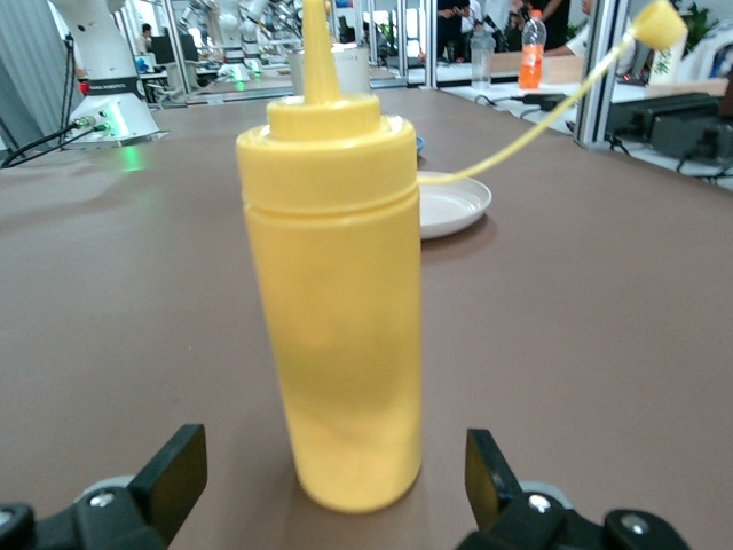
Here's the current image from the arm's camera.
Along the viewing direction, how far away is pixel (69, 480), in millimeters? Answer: 227 mm
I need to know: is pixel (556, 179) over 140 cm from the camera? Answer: no
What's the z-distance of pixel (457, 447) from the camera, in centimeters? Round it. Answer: 23 cm
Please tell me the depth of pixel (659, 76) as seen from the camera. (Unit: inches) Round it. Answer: 52 in
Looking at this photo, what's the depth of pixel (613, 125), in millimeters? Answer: 841 mm
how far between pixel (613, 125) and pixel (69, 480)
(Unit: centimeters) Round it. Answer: 96 cm
